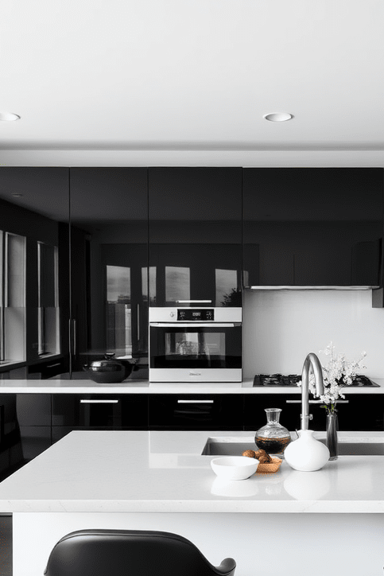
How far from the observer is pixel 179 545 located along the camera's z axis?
5.68 feet

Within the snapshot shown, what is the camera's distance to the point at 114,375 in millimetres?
5501

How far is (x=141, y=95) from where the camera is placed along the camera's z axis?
4338 millimetres

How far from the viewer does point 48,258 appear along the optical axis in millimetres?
5685

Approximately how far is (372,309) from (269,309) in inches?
30.3

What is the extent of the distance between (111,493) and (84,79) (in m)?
2.49

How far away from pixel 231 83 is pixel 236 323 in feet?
6.29

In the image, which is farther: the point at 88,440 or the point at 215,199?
the point at 215,199

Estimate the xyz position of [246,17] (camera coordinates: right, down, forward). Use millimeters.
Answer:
(221, -1047, 3191)

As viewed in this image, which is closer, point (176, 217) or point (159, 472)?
point (159, 472)

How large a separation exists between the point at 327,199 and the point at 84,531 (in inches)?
161

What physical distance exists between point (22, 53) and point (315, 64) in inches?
52.1

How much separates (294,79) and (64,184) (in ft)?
7.29

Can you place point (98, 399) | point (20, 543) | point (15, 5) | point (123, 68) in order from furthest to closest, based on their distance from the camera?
1. point (98, 399)
2. point (123, 68)
3. point (15, 5)
4. point (20, 543)

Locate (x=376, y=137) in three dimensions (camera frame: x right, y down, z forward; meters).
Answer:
(1.22, -0.98, 5.20)

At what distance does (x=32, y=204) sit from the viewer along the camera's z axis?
569 cm

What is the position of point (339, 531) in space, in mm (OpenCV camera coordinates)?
(469, 772, 2390)

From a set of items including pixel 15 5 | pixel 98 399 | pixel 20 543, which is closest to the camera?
pixel 20 543

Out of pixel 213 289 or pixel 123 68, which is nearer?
pixel 123 68

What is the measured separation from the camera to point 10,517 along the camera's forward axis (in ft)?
17.8

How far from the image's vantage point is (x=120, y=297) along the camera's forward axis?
5608 millimetres

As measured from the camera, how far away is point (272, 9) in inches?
123

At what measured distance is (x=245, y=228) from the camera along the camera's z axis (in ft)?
18.2
